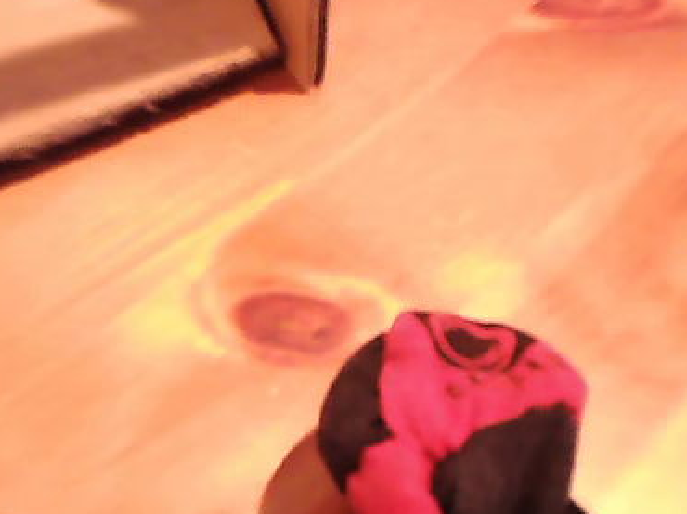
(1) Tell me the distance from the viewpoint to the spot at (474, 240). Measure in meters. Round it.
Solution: 0.19
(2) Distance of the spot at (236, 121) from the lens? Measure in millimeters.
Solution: 206
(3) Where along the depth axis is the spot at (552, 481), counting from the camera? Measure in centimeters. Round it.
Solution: 10
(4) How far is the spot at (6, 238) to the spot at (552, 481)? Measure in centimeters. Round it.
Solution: 13
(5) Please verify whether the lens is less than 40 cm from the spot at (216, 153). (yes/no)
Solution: yes
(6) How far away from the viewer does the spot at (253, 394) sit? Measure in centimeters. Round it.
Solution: 17
